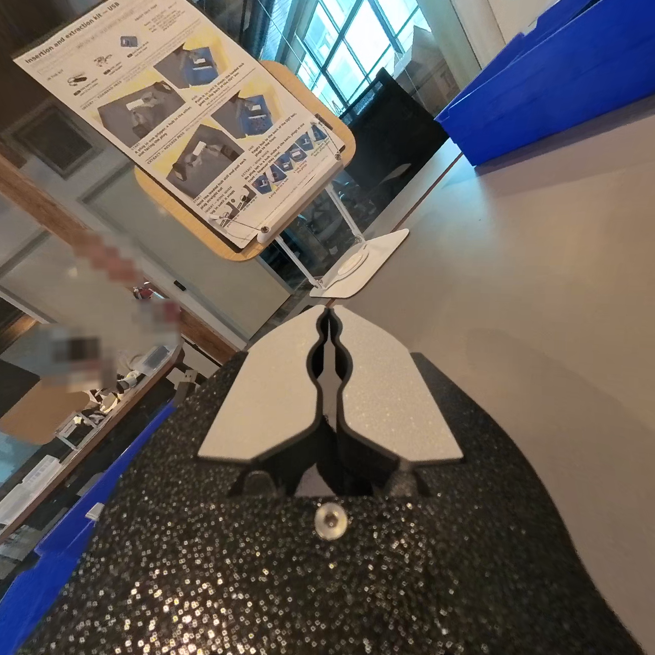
Camera-to-printed sheet at [183, 132] range? Measure in centimetres. No need to be exact. Digits only.
45

Compute the depth of the point at [477, 102] in camera coordinates. Measure in centimetres. No need to be exact. Digits only.
39

What depth does the camera see the point at [519, 119] at? Measure in centimetres. No need to be exact. Digits only.
37

I'm trying to figure out how much farther back the white flat base plate at [358, 263] is than the bench at [534, 283]. Any idea? Measure in centimetres. No need to be exact. Digits only.
31

distance the bench at [534, 283] and the point at [519, 119]
Measure in centimetres. No need to be exact. Digits only.
30

From the camera, how far is the point at [264, 310]? Measure in centimetres. No need to be exact. Digits only.
396

